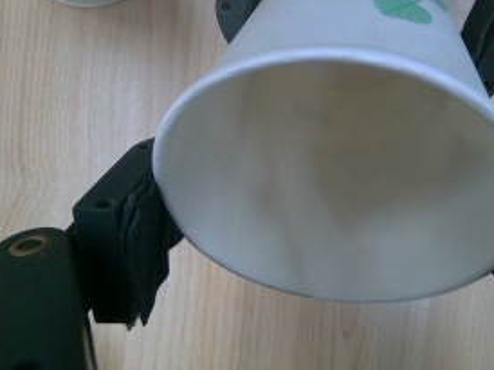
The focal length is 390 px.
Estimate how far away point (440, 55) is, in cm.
6.1
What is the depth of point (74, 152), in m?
0.20
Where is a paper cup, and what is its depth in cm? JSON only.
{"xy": [345, 166], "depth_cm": 11.2}
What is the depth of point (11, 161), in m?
0.20
